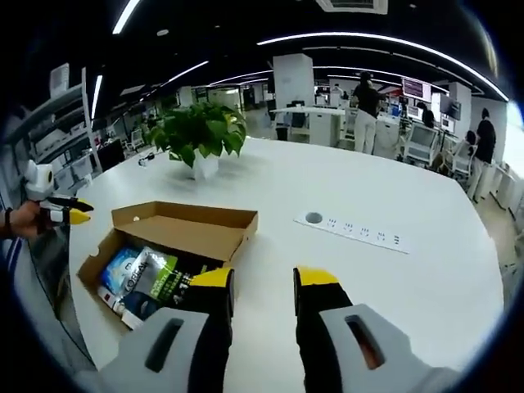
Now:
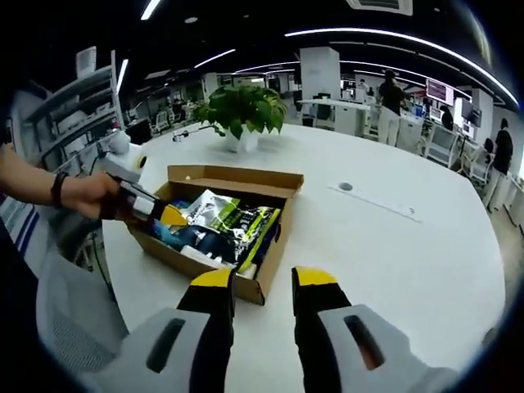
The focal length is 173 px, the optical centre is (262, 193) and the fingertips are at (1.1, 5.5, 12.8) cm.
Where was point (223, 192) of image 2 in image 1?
[161, 249]
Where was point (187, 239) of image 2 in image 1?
[131, 308]
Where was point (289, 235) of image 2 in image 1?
[240, 291]
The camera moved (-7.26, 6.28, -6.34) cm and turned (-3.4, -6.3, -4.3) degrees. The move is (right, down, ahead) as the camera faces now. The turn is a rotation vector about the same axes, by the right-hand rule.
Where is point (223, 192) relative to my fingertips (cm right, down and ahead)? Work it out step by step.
Match in image 1: (161, 249)
Lens distortion: too large to triangulate
Depth by eye ≈ 32.4 cm
Right of the camera ≈ -7.6 cm
Down from the camera ≈ -0.2 cm
Offset = (right, down, depth) - fingertips = (-7.6, -0.2, 32.4) - (1.1, 5.5, 12.8) = (-8.7, -5.7, 19.6) cm
Is that point where the fingertips would close? no
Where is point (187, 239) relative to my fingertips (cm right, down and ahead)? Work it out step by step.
Match in image 1: (131, 308)
Lens distortion: too large to triangulate
Depth by eye ≈ 25.6 cm
Right of the camera ≈ -12.4 cm
Down from the camera ≈ 7.5 cm
Offset = (right, down, depth) - fingertips = (-12.4, 7.5, 25.6) - (1.1, 5.5, 12.8) = (-13.5, 2.0, 12.8) cm
Is that point where the fingertips would close? no
